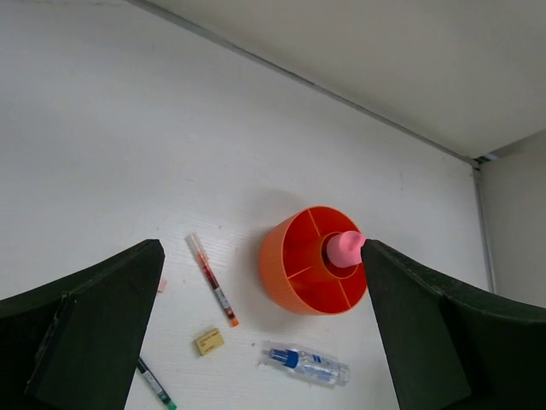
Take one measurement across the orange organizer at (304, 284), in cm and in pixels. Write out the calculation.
Physical size ~ 14.2 cm
Edge pixels: (303, 211), (318, 313)
Apparent size = sqrt((318 - 303)**2 + (313 - 211)**2) = 103 px
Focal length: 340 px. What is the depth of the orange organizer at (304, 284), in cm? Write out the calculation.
Depth = focal length * physical size / apparent size = 340 * 14.2 / 103 = 46.9 cm
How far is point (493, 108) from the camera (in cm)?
70.2
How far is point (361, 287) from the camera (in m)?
0.474
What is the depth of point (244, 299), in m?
0.479
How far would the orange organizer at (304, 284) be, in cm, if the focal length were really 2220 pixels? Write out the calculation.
Depth = focal length * physical size / apparent size = 2220 * 14.2 / 103 = 306.1 cm
